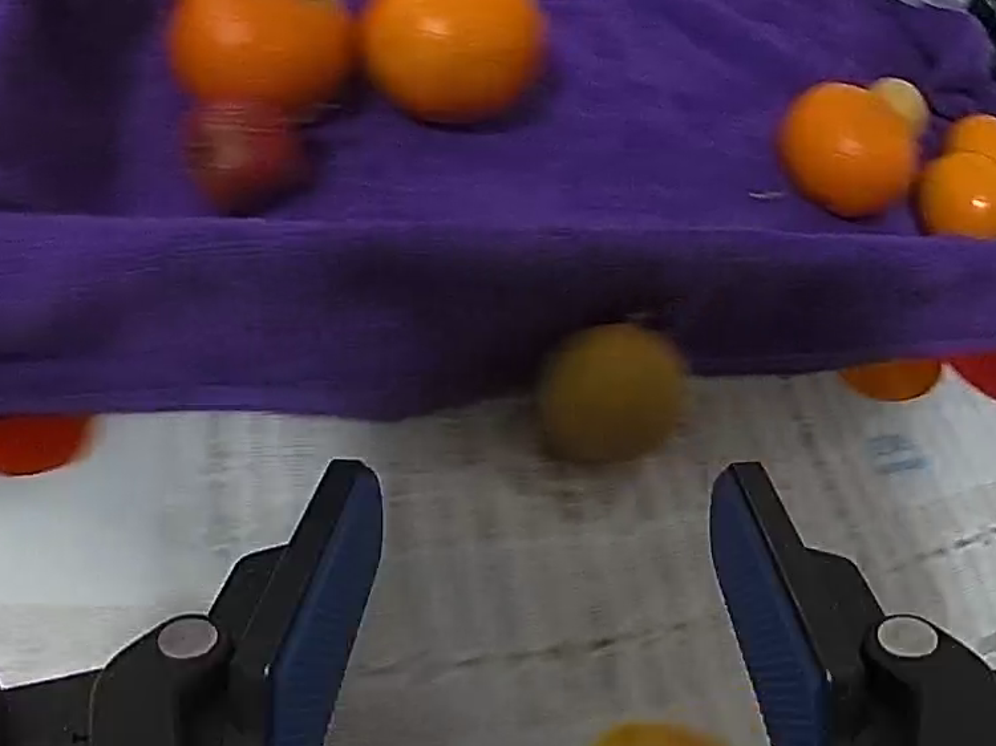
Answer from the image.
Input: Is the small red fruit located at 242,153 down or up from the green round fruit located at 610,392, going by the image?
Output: up
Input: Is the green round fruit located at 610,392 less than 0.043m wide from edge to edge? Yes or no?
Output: yes
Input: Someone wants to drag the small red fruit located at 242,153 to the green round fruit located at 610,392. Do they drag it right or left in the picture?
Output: right
